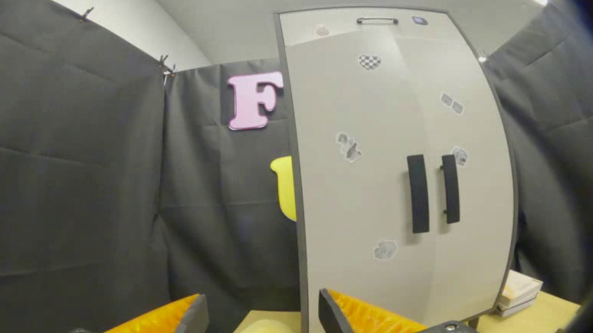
How far is the surface at (398,37) away from the cabinet near (398,175)? Use cm. No need to be exact. 39
Is the cabinet near (398,175) less than 90 centimetres out from the lens? Return a boolean. True
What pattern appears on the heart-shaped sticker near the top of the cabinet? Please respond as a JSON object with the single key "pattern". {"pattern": "checkered"}
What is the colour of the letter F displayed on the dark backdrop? Pink
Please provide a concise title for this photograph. White Cabinet Before a Dark Curtain
